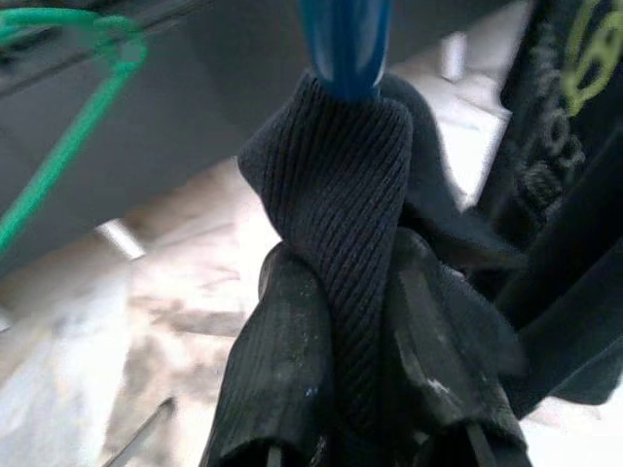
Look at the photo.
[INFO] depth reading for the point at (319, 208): 71mm.
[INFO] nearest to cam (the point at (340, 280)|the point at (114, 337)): The point at (340, 280).
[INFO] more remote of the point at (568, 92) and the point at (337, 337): The point at (568, 92).
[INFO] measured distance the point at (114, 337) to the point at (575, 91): 955mm.
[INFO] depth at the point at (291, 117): 70mm.
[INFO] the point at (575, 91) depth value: 255mm.
